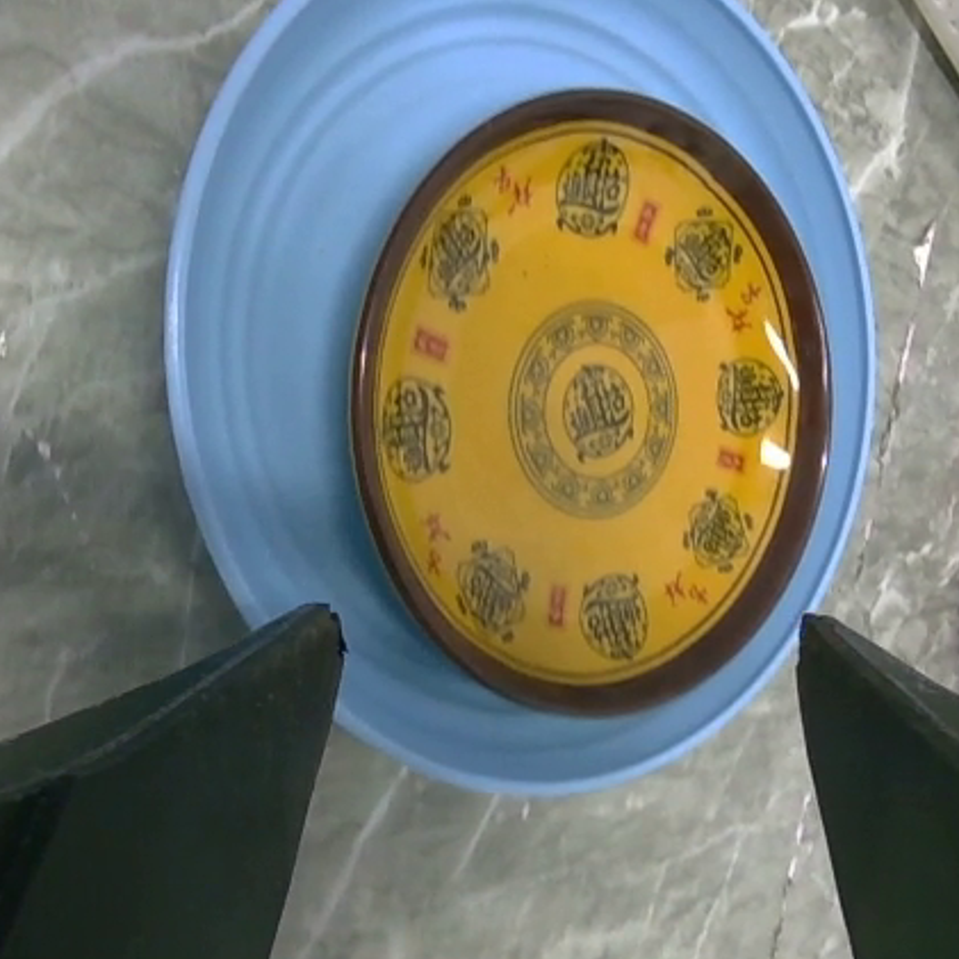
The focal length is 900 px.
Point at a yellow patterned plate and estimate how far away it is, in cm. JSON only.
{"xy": [593, 365], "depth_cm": 22.7}
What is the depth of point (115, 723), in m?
0.093
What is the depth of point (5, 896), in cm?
6.7
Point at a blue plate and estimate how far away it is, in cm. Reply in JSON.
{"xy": [370, 69], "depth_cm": 16.9}
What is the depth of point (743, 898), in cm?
30.0
